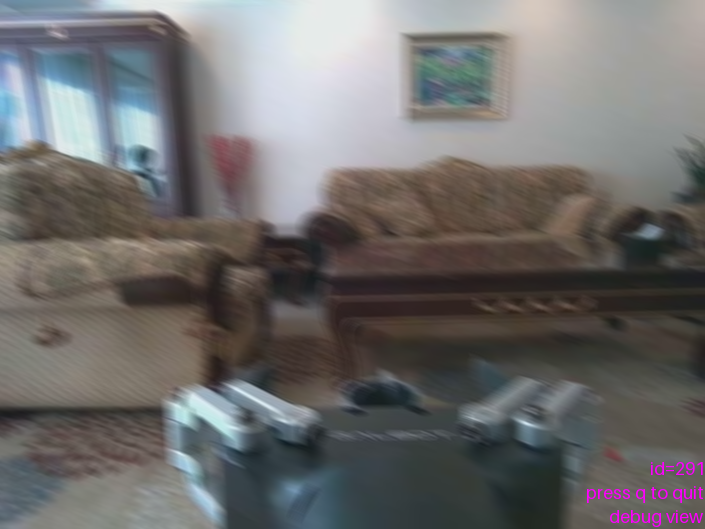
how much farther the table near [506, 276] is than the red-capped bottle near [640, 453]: 0.35 m.
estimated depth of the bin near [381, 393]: 1.32 m.
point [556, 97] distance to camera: 3.50 m.
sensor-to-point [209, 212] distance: 3.71 m.
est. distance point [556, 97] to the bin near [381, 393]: 3.22 m.
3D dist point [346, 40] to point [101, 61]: 1.82 m.
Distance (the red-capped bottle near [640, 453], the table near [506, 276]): 0.71 m.
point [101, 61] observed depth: 3.10 m.
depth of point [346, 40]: 3.44 m.
